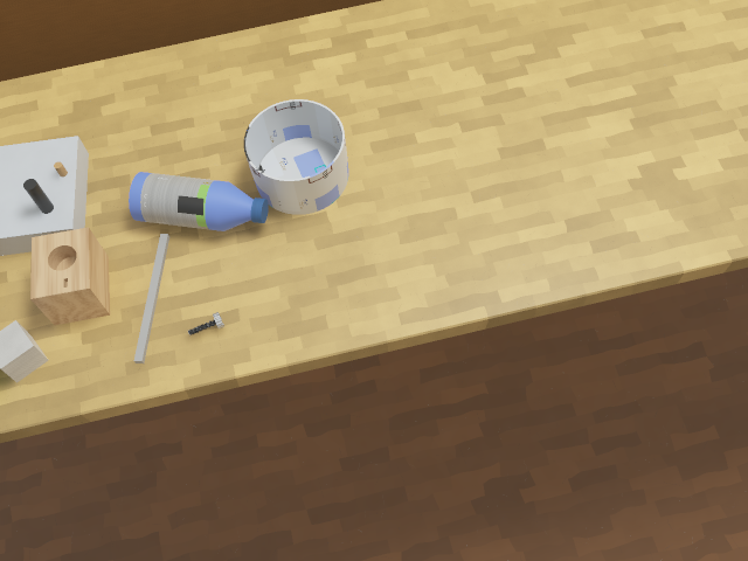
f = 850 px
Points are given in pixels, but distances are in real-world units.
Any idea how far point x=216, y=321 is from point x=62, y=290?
Around 17cm.
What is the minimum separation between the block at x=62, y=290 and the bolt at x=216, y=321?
Around 10cm.
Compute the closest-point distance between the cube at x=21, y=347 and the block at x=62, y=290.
Around 3cm.
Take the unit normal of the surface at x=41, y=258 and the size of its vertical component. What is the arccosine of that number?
Around 1°.
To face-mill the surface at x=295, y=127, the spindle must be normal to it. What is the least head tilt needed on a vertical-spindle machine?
Around 89°.
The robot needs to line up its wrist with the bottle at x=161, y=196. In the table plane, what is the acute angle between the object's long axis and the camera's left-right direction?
Around 10°.
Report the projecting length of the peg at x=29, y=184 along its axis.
Around 5cm.
